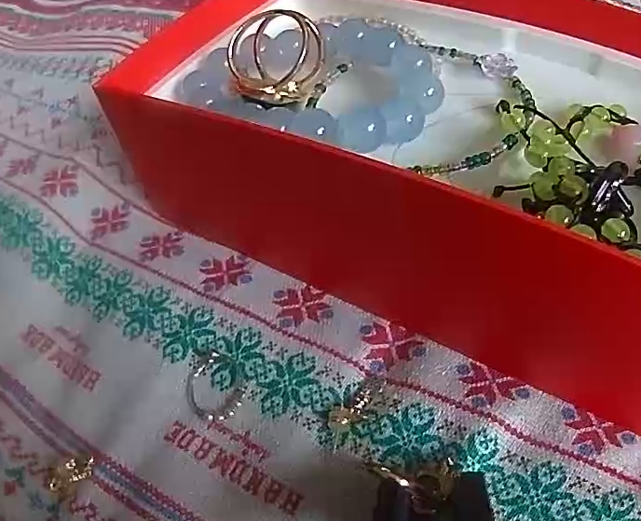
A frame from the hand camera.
Q1. quick q: the spot at pixel x=17, y=469 under 300 millimetres from the cam? (Y/N)
A1. Y

Q2. From the camera's point of view, is the spot at pixel x=511, y=50 or the spot at pixel x=327, y=514 farther away?
A2. the spot at pixel x=511, y=50

Q3. Is the spot at pixel x=82, y=224 nearer to the camera than the spot at pixel x=128, y=139, or the other way round?
A3. the spot at pixel x=128, y=139

Q4. Which object has the greater depth, the spot at pixel x=200, y=409 or the spot at pixel x=605, y=180?
A4. the spot at pixel x=200, y=409

Q5. Tell me how far it is between the spot at pixel x=200, y=409 and the spot at pixel x=605, y=180. [mm]
A5. 112 millimetres

